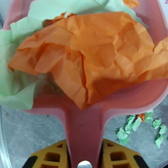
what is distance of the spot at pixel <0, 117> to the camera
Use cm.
It's roughly 30 cm from the lens.
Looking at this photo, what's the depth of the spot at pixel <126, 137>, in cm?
Roughly 40 cm.
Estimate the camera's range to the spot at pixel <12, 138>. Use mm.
About 303 mm from the camera.
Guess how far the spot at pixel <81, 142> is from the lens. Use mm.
I'd say 68 mm.
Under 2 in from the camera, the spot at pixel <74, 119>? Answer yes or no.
no
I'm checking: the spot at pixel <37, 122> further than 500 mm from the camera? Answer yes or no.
no
